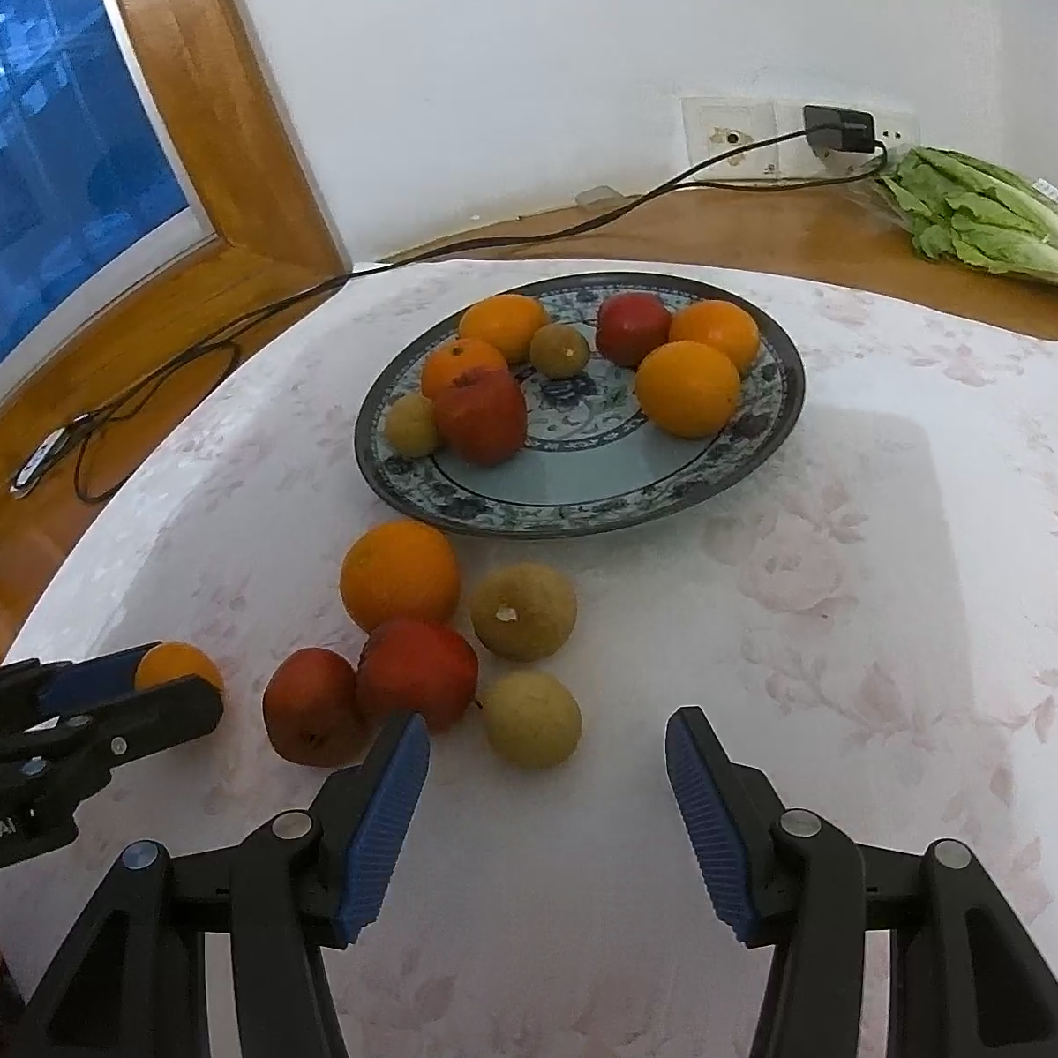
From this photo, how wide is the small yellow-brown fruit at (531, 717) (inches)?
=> 0.9
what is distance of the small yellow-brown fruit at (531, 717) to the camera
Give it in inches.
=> 4.8
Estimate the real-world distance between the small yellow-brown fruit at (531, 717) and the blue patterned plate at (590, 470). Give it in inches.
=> 3.7
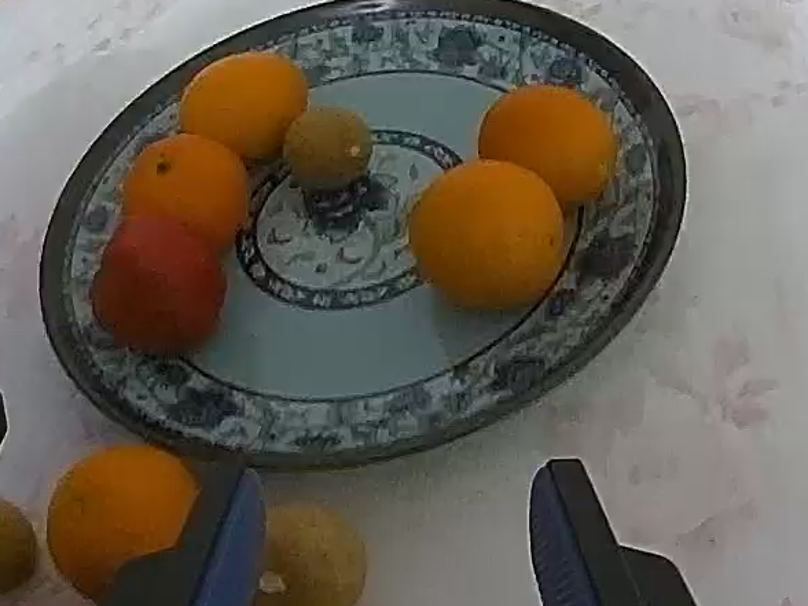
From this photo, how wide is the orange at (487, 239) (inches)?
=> 1.4
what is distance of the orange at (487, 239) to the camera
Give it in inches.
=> 7.2
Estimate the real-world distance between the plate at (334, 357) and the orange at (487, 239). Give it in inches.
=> 1.9
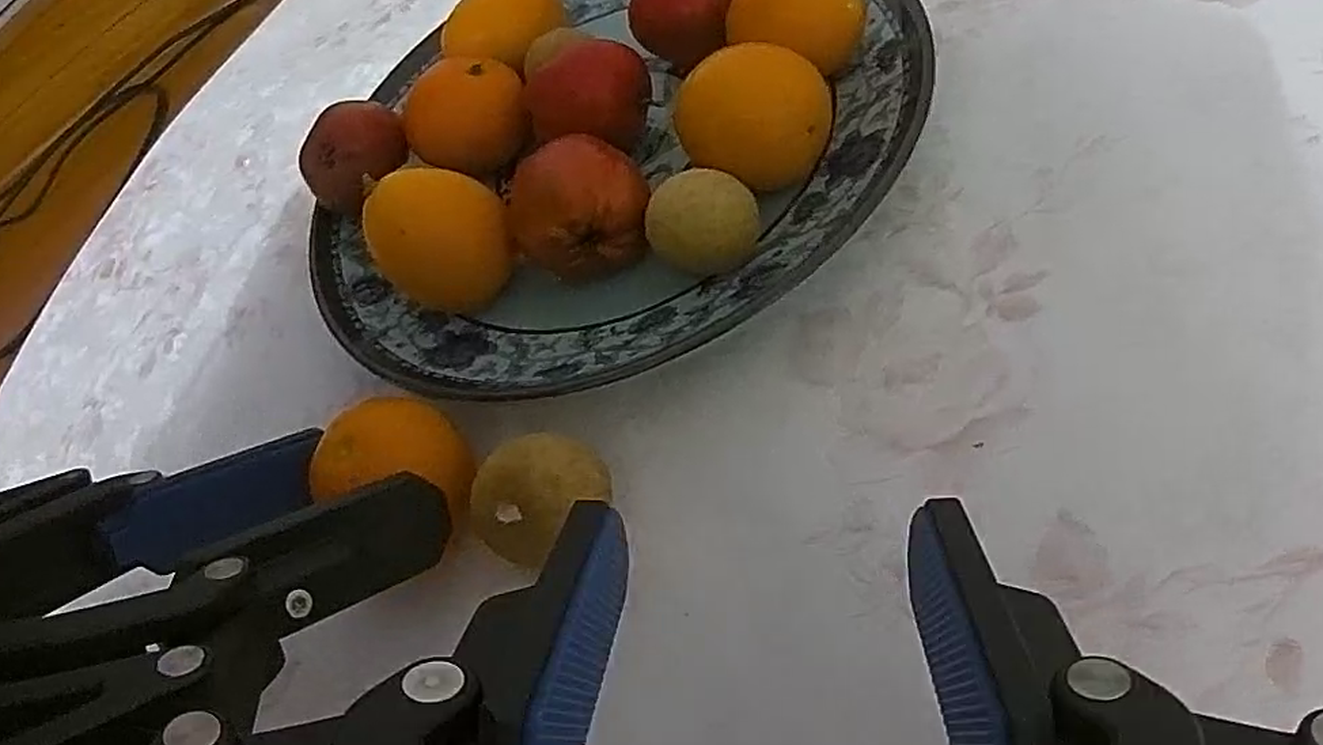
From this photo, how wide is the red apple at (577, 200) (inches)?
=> 1.3
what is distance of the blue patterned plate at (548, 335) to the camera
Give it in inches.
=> 7.3
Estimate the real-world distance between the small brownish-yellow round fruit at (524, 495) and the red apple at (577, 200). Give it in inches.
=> 2.5
